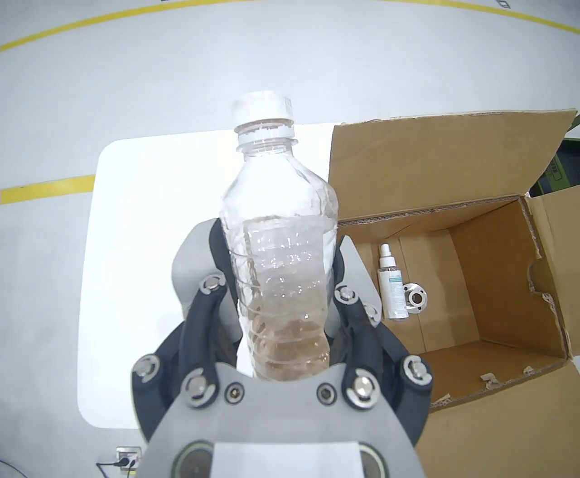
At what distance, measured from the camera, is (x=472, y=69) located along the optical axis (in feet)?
4.629

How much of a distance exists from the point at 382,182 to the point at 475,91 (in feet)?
6.285

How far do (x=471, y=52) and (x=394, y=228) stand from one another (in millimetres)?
2183

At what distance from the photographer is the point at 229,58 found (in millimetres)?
1343

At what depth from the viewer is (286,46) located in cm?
138.3

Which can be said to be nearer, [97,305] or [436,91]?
[97,305]

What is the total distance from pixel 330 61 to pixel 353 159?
1614 millimetres

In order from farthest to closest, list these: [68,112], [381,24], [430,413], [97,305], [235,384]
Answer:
[381,24]
[68,112]
[97,305]
[430,413]
[235,384]

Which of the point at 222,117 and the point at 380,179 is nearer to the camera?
the point at 380,179

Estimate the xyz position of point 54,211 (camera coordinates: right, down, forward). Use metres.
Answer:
(-1.215, -0.165, 1.079)

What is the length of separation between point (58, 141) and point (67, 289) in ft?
2.941

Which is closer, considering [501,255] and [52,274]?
[501,255]

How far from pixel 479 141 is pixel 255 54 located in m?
1.644

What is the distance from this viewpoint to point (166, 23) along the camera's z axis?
141.1 centimetres

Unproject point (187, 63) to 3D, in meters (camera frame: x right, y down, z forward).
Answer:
(-0.609, -1.149, 1.326)

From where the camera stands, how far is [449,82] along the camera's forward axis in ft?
4.481

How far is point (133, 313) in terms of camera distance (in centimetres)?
40.0

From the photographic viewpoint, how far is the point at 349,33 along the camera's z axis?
1436 mm

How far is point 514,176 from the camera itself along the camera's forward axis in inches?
10.23

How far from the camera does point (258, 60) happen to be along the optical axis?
1344 millimetres

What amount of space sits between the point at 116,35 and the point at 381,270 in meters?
2.261

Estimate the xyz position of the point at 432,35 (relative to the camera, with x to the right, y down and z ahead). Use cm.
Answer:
(113.1, -155.9, 147.4)

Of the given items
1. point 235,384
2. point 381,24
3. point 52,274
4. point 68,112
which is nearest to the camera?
point 235,384
